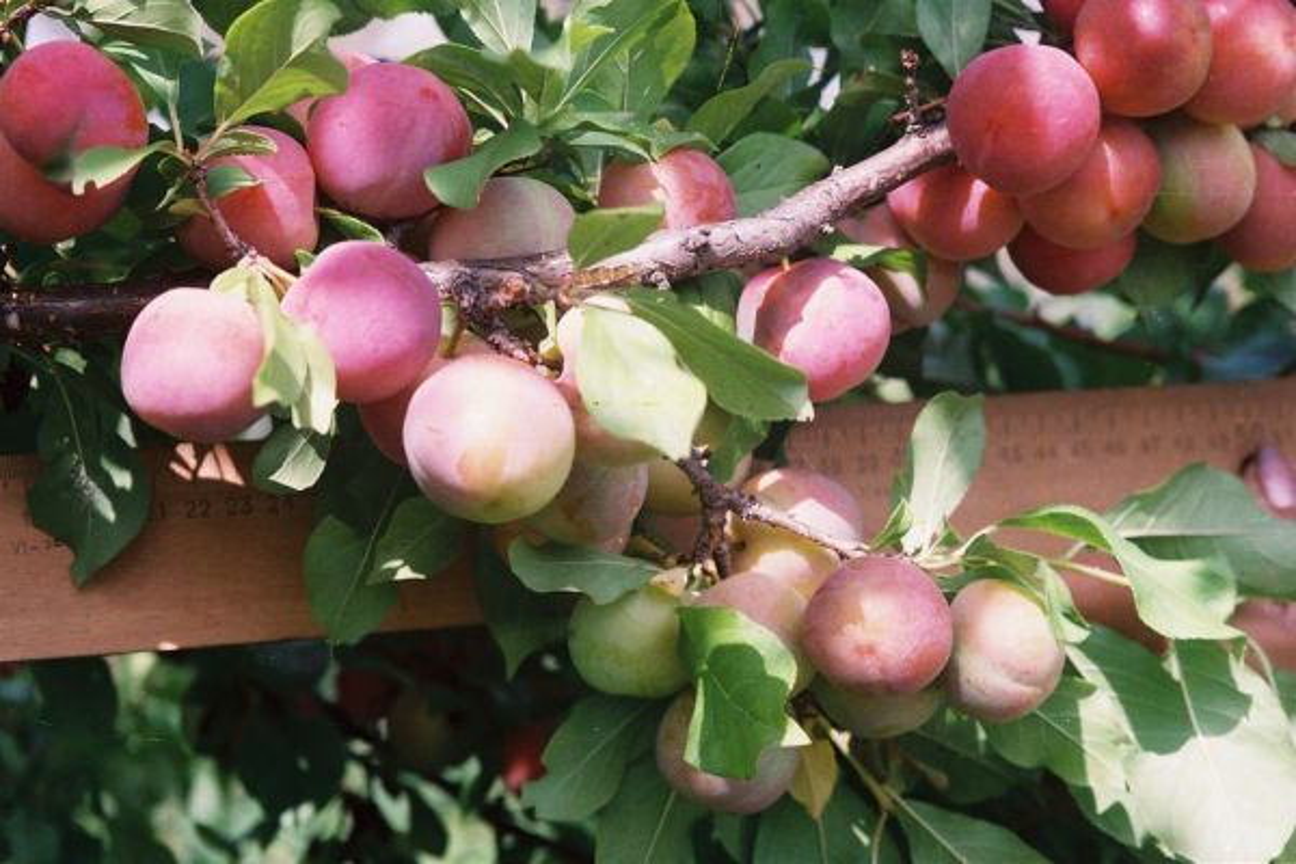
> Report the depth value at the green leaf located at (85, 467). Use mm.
588 mm
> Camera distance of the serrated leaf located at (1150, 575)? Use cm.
56.6 cm
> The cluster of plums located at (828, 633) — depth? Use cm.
53.5 cm
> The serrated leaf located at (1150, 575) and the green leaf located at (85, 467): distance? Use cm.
26.2 cm
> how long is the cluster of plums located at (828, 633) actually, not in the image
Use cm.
11.3 cm
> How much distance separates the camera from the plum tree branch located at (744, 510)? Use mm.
558 mm
